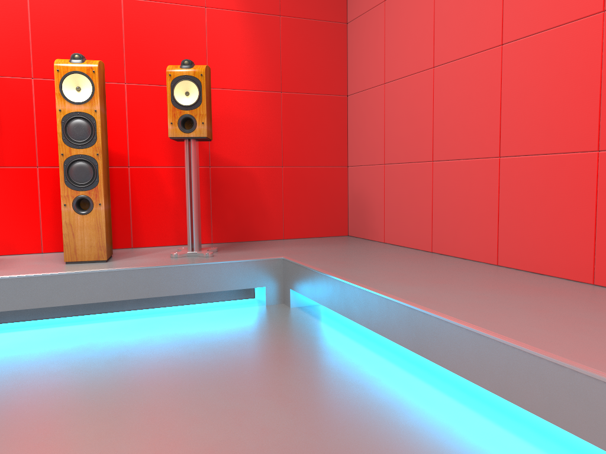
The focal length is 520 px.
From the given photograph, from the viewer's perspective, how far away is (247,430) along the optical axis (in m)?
1.38

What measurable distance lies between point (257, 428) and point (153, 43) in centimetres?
257

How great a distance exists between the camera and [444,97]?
2.74 meters

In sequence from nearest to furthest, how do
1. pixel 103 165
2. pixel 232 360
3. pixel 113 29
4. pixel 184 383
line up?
1. pixel 184 383
2. pixel 232 360
3. pixel 103 165
4. pixel 113 29

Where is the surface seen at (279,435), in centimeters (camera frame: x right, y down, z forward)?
(-6, 54, 135)

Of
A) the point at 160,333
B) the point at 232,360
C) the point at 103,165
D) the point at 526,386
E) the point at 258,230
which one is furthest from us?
the point at 258,230

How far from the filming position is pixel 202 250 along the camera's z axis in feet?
9.56

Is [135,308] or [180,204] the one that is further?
[180,204]

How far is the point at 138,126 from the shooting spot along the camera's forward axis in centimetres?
320

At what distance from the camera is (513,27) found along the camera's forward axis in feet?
7.48

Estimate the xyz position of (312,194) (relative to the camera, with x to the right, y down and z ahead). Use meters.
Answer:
(0.06, -0.23, 3.68)

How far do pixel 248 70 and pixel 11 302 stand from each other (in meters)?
2.00

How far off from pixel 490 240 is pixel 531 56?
2.72 ft

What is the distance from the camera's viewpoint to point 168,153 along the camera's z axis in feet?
10.8

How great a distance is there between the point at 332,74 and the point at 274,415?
2.73 meters

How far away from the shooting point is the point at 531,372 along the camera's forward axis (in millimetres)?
1240

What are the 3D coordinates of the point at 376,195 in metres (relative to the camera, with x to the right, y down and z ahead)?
(0.48, -0.20, 3.43)

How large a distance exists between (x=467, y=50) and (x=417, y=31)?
0.46 m

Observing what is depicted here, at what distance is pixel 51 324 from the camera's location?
8.06ft

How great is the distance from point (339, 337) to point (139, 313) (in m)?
1.06

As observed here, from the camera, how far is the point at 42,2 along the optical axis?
296cm

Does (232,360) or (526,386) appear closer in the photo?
(526,386)

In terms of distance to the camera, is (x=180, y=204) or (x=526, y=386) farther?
(x=180, y=204)
